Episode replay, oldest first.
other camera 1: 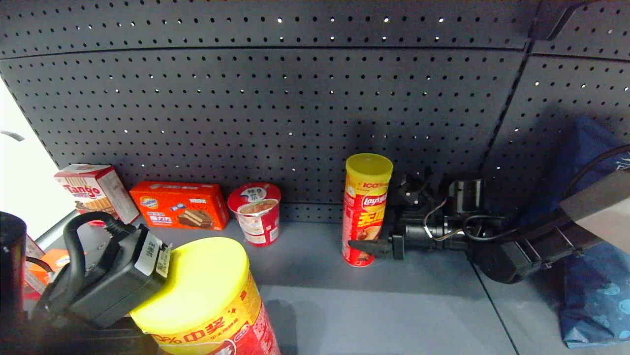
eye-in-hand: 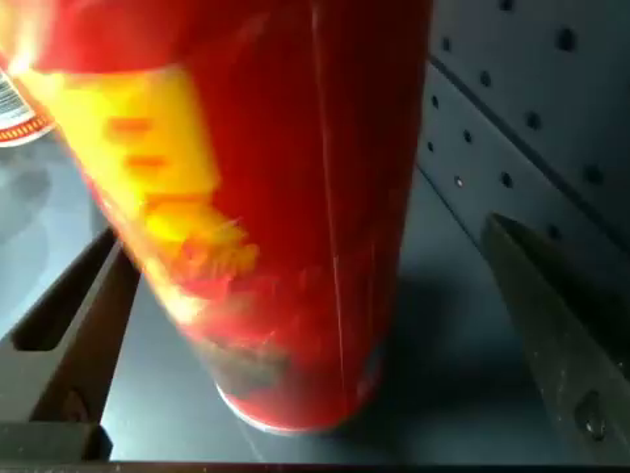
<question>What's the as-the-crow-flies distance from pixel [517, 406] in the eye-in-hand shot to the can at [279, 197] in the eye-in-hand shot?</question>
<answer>0.143m</answer>
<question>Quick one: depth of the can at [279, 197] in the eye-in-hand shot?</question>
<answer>0.062m</answer>
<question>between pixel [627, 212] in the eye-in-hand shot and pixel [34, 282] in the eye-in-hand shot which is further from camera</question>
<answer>pixel [34, 282] in the eye-in-hand shot</answer>
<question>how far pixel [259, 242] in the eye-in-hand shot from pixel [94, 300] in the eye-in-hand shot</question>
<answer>0.041m</answer>
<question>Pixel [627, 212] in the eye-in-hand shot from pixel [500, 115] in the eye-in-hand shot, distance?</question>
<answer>0.048m</answer>
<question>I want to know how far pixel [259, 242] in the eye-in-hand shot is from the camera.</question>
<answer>0.068m</answer>
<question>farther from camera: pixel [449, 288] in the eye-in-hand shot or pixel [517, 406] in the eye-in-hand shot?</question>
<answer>pixel [449, 288] in the eye-in-hand shot</answer>
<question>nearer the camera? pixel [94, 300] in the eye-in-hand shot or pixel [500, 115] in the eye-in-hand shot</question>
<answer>pixel [94, 300] in the eye-in-hand shot</answer>
